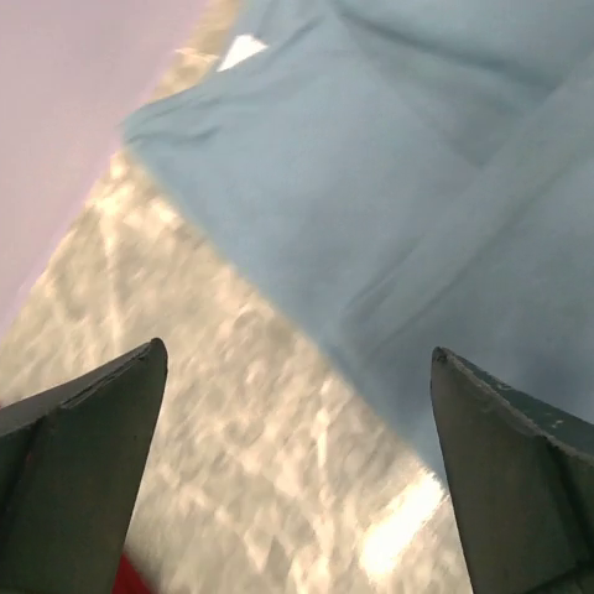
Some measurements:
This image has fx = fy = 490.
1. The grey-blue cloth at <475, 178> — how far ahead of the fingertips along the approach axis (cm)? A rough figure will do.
10 centimeters
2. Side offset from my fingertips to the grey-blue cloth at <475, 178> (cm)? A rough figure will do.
Right 8 centimeters
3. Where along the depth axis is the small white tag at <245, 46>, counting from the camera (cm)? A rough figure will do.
29 centimeters
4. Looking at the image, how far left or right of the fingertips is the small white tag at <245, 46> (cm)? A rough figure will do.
Left 4 centimeters
